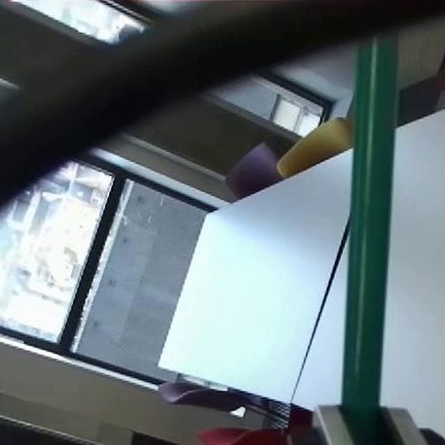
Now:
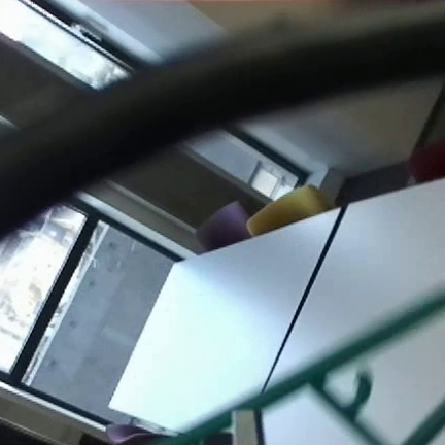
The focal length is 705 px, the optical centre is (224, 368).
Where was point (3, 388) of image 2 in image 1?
[53, 358]
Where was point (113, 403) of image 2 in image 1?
[162, 361]
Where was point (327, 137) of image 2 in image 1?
[348, 60]
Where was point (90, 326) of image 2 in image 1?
[129, 283]
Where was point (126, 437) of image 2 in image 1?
[179, 395]
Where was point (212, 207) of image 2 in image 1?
[239, 152]
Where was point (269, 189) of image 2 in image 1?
[292, 122]
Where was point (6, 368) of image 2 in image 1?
[53, 336]
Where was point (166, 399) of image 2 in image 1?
[213, 354]
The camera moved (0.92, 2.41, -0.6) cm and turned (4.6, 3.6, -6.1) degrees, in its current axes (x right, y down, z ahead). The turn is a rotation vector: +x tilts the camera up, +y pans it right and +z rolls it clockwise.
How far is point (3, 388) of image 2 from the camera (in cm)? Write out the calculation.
Same point in image 1: (53, 358)
Lens distortion: small
Corrected for the turn = (53, 358) rotated by (-4.6, -3.6, 6.1) degrees = (4, 394)
Disparity in y = 394 - 388 = 6 px, too small to triangulate
Estimated depth: about 304.3 cm
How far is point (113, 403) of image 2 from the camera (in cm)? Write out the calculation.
Same point in image 1: (162, 361)
Lens distortion: small
Corrected for the turn = (162, 361) rotated by (-4.6, -3.6, 6.1) degrees = (115, 409)
Disparity in y = 409 - 403 = 6 px, too small to triangulate
Estimated depth: about 326.4 cm
